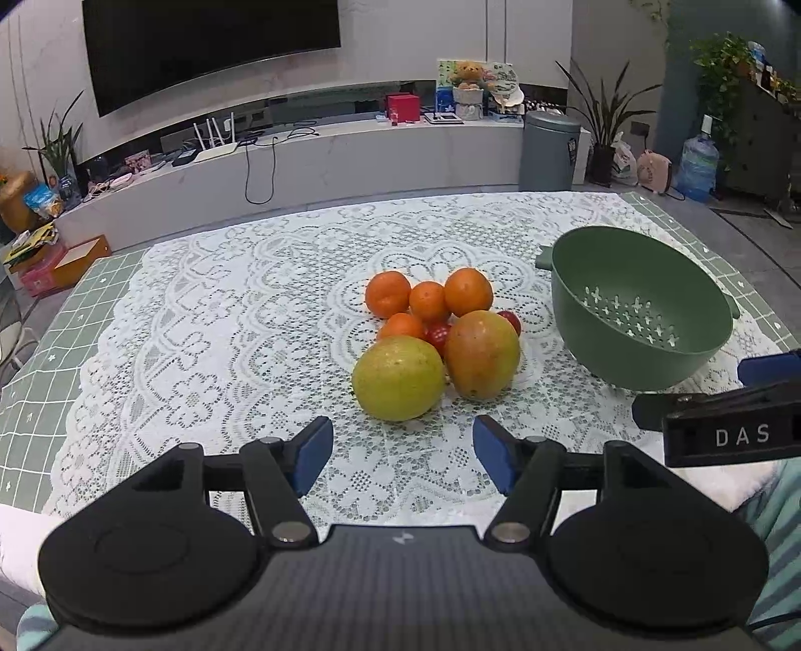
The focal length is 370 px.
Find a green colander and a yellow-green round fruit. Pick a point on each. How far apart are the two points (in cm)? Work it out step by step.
Green colander: pixel (641, 315), depth ≈ 36.6 cm
Yellow-green round fruit: pixel (399, 376), depth ≈ 25.6 cm
Difference across the image ≈ 28.1 cm
Depth difference = 36.6 - 25.6 = 11.0 cm
Distance = sqrt(difference across the image^2 + depth difference^2) = sqrt(28.1^2 + 11.0^2) = 30.2 cm
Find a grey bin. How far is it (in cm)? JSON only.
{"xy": [549, 136], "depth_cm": 129.1}
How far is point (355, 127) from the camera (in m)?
1.44
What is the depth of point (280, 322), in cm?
38.2
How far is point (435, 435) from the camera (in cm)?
28.0
